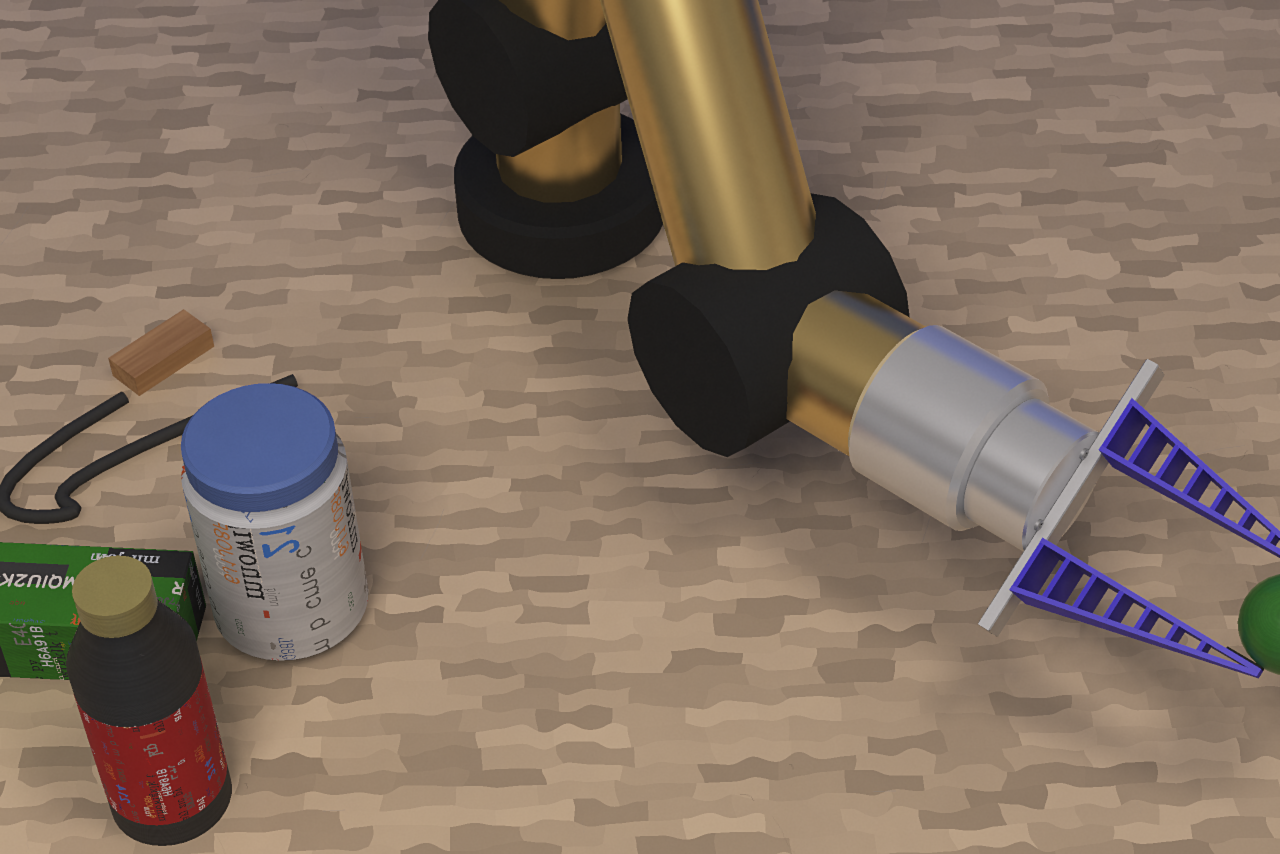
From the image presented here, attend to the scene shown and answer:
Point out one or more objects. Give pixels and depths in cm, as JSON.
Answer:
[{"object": "block", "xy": [161, 352], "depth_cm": 116.1}, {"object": "jar", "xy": [274, 521], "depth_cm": 97.0}]

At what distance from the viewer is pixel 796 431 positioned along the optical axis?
3.707ft

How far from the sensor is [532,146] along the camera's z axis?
45.52 inches

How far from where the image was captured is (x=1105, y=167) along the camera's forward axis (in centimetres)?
126.2

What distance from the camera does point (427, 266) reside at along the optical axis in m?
1.219

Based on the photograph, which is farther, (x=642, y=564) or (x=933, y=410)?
(x=642, y=564)

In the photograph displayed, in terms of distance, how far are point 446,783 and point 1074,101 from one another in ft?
1.827

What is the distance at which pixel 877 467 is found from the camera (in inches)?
38.26

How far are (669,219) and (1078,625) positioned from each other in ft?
0.840

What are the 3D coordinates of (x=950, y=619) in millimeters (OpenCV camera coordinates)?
(138, 86, 1047)

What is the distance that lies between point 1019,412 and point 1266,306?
291 millimetres

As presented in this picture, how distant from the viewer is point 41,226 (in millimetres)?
1249

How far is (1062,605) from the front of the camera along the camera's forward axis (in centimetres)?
93.1

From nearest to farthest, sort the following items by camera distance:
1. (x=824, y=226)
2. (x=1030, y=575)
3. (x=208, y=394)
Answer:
(x=1030, y=575), (x=824, y=226), (x=208, y=394)

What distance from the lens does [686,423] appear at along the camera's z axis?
1.036 metres

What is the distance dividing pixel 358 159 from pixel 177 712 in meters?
0.445

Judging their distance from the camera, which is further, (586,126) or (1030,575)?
(586,126)

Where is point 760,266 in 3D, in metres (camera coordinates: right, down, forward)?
(0.051, -0.068, 0.993)
